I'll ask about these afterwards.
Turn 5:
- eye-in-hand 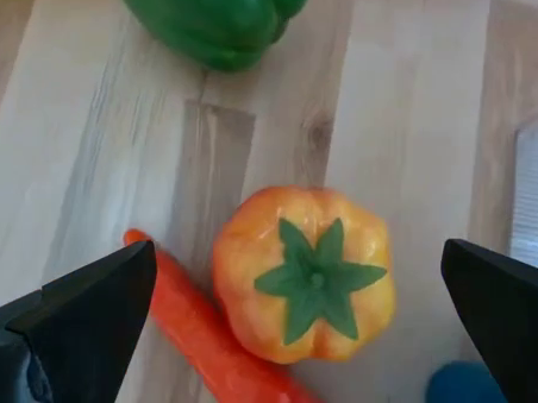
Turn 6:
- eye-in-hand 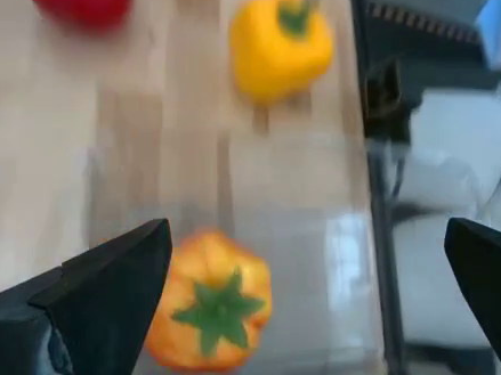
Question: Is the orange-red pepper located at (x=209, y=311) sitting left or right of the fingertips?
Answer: That's left.

